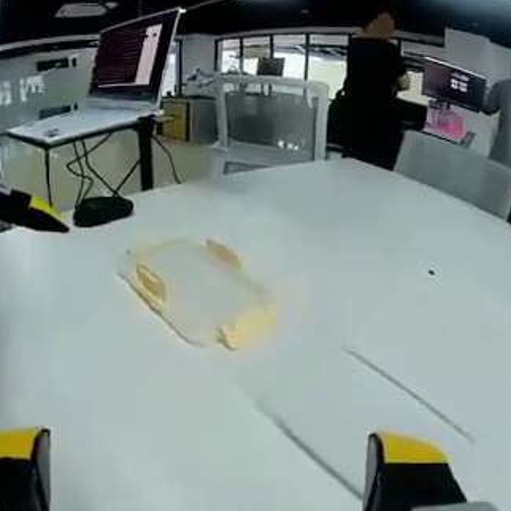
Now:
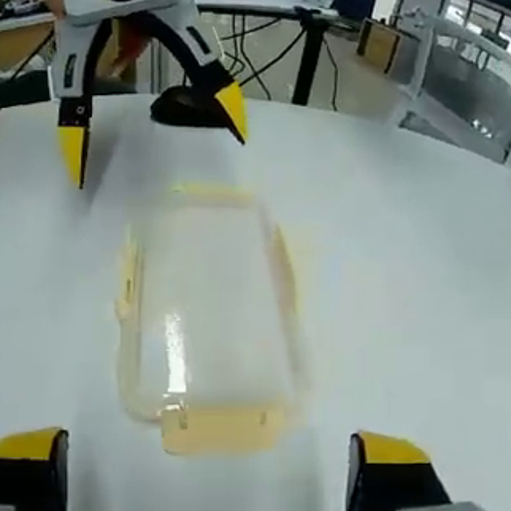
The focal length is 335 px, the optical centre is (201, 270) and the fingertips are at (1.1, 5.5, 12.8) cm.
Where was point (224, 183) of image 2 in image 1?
[154, 240]
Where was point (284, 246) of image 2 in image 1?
[219, 244]
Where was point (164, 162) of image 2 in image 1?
[109, 243]
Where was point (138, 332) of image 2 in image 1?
[174, 308]
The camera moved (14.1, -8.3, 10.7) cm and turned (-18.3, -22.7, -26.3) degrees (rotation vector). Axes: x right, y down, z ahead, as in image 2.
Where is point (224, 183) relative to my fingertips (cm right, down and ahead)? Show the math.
Match in image 1: (154, 240)
Lens distortion: small
Without the rotation = (154, 240) rotated by (18.3, 22.7, 26.3) degrees = (335, 137)
Shift in x = 335 - 224 = 111 px
Pixels from centre = 335 - 201 = 134 px
Depth = (focal length * move right - pixels from centre * move ahead) / shift = (335 * 14.1 - 134 * 10.7) / 111 = (4723.5 - 1433.8) / 111 = 3289.7 / 111 = 29.6 cm
Right of the camera: about 2.1 cm
Down from the camera: about -7.9 cm
From the fingertips = (right, down, depth) - fingertips = (2.1, -7.9, 29.6) - (1.1, 5.5, 12.8) = (1.0, -13.4, 16.8) cm
Between the fingers? no
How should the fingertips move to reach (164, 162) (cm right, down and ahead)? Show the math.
Match in image 1: (109, 243)
Lens distortion: small
Without the rotation = (109, 243) rotated by (18.3, 22.7, 26.3) degrees = (288, 122)
Shift in x = 288 - 164 = 124 px
Pixels from centre = 288 - 201 = 87 px
Depth = (focal length * move right - pixels from centre * move ahead) / shift = (335 * 14.1 - 87 * 10.7) / 124 = (4723.5 - 930.9) / 124 = 3792.6 / 124 = 30.6 cm
Right of the camera: about -3.5 cm
Down from the camera: about -10.3 cm
From the fingertips = (right, down, depth) - fingertips = (-3.5, -10.3, 30.6) - (1.1, 5.5, 12.8) = (-4.6, -15.8, 17.8) cm
Between the fingers? no
